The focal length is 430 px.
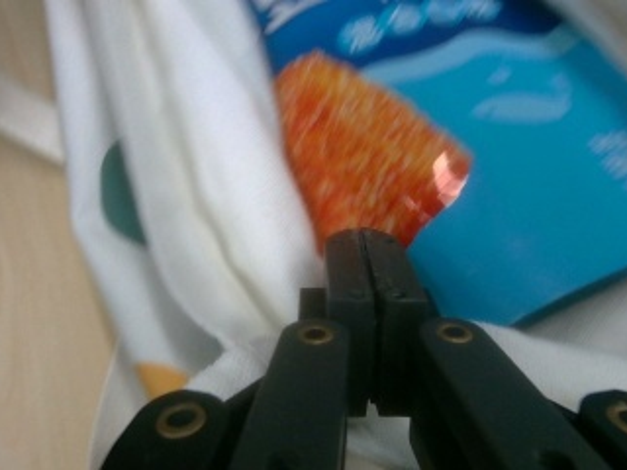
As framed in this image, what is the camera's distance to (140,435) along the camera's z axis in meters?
0.054

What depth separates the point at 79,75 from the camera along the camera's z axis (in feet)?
0.439

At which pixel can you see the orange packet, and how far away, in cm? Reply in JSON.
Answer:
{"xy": [355, 147], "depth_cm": 12.0}

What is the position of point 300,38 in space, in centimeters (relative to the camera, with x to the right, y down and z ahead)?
(-0.4, -6.8, 14.6)

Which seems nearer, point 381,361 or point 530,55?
point 381,361

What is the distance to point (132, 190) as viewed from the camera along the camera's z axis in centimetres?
11.9

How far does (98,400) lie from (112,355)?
18 mm

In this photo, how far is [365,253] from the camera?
9.1 centimetres

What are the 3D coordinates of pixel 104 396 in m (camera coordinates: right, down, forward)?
(-0.086, 0.066, 0.175)

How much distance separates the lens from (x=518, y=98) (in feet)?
0.401

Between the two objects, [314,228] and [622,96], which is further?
[622,96]

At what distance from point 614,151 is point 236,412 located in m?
0.119

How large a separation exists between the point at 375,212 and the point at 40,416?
16.1cm

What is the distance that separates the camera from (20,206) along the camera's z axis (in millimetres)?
204

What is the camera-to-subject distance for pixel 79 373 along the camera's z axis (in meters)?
0.178

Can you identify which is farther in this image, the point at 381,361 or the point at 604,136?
the point at 604,136

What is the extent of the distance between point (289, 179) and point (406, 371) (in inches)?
2.25

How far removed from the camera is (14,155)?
0.214 metres
